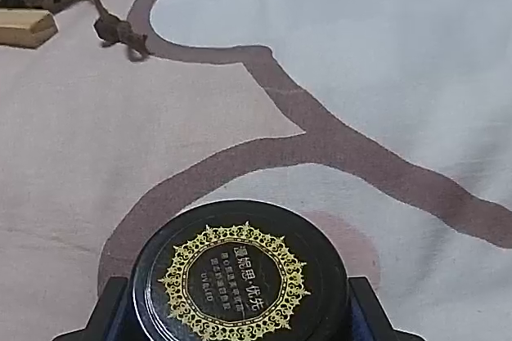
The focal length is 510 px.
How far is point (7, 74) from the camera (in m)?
0.220
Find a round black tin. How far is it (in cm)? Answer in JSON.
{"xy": [240, 296], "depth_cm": 10.3}
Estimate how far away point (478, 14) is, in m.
0.177
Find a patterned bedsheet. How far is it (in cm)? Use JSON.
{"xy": [481, 59], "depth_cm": 15.8}
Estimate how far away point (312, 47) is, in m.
0.183
